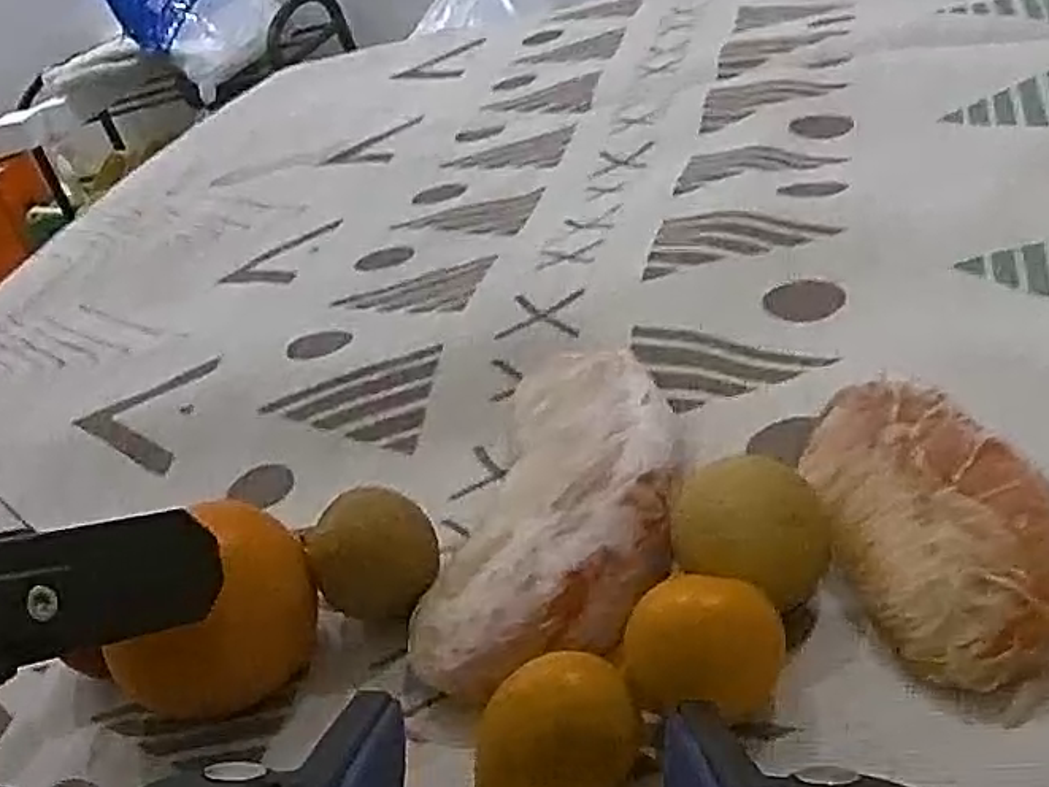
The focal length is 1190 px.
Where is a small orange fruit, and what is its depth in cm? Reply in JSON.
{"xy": [245, 648], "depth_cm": 20.5}
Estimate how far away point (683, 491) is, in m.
0.20
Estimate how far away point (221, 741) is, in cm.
21.3
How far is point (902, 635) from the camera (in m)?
0.18
